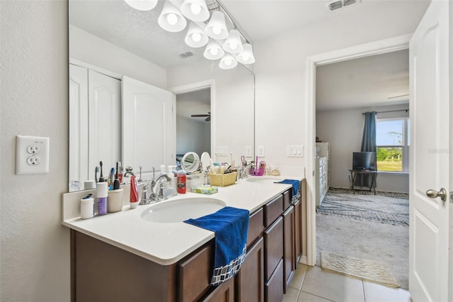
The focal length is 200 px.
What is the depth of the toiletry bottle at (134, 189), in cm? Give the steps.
Opposite edges: (134, 175), (134, 208)
Actual span across the view ≈ 16.6 cm
Span in the image = 208 - 175 = 33 px
Distance from the camera = focal length * actual span / span in the image = 200 * 16.6 / 33 = 100.6 cm
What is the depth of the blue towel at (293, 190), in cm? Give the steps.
Opposite edges: (283, 179), (298, 199)
Actual span across the view ≈ 21.4 cm
Span in the image = sqrt((298 - 283)^2 + (199 - 179)^2) = 25 px
Distance from the camera = focal length * actual span / span in the image = 200 * 21.4 / 25 = 171.2 cm
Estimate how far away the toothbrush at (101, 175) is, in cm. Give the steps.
Opposite edges: (101, 160), (101, 182)
Actual span across the view ≈ 9.7 cm
Span in the image = 182 - 160 = 22 px
Distance from the camera = focal length * actual span / span in the image = 200 * 9.7 / 22 = 88.2 cm
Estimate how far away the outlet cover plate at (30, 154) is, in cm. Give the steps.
Opposite edges: (32, 136), (32, 174)
Actual span across the view ≈ 14.1 cm
Span in the image = 174 - 136 = 38 px
Distance from the camera = focal length * actual span / span in the image = 200 * 14.1 / 38 = 74.2 cm
